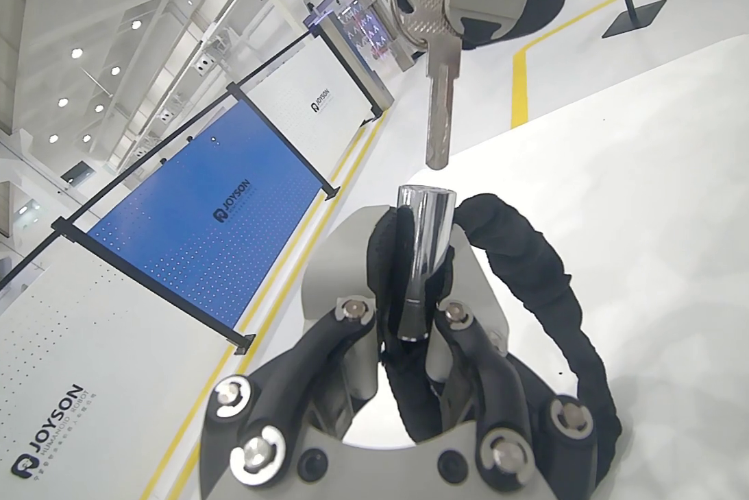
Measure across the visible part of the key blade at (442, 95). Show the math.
Physical size ≈ 3.8 cm
Edges: (441, 169), (444, 34)
Apparent size = √((444 − 441)² + (169 − 34)²) = 135 px
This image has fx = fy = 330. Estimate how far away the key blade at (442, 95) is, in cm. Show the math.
Depth = focal length × physical size / apparent size = 330 × 3.8 / 135 = 9.3 cm
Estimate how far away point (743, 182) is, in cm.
28.4
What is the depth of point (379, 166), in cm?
279.1
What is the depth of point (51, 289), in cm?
149.0
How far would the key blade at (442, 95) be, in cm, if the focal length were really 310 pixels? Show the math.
Depth = focal length × physical size / apparent size = 310 × 3.8 / 135 = 8.7 cm
